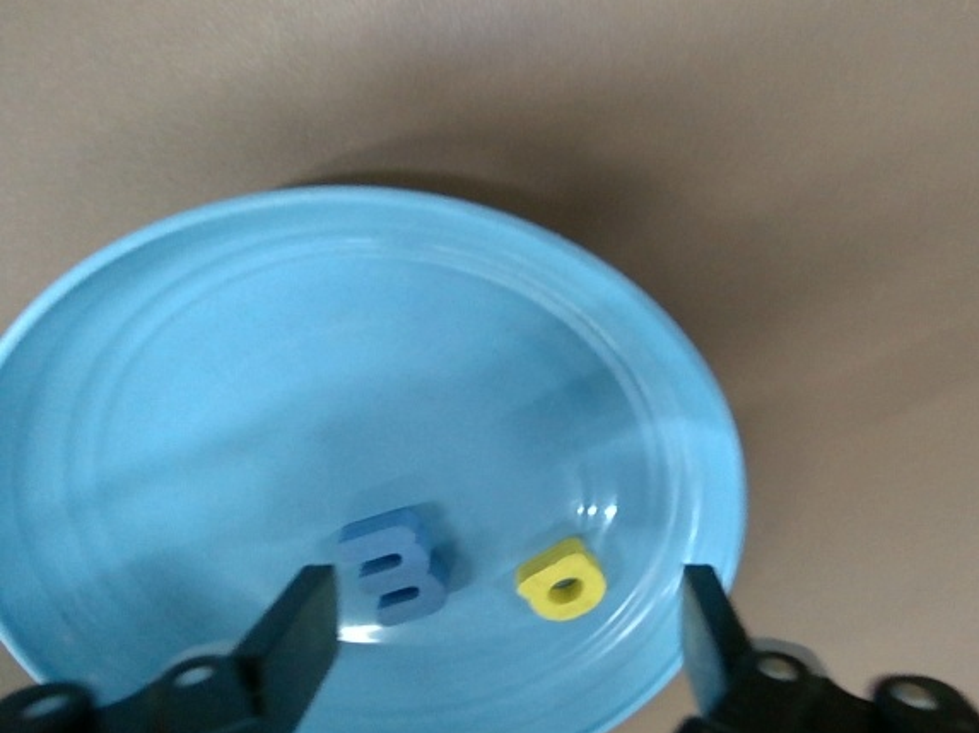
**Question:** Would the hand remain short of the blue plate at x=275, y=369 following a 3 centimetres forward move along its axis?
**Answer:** nope

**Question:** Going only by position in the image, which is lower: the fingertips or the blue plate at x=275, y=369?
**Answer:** the fingertips

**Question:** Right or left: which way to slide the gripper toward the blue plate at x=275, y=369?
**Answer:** left

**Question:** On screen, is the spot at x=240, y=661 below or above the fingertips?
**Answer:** below

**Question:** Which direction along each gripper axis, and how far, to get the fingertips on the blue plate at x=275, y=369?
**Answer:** 6.1 centimetres to the left, then 5.3 centimetres up, then 1.1 centimetres forward

